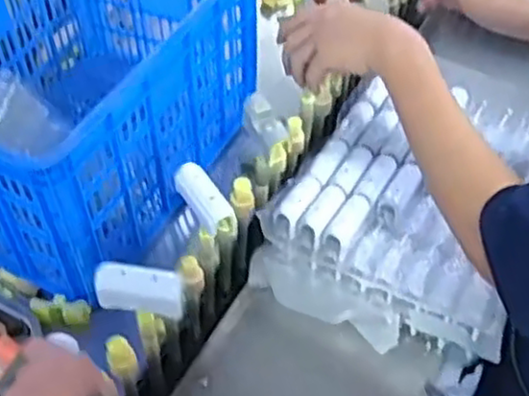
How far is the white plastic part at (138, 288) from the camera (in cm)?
60.1
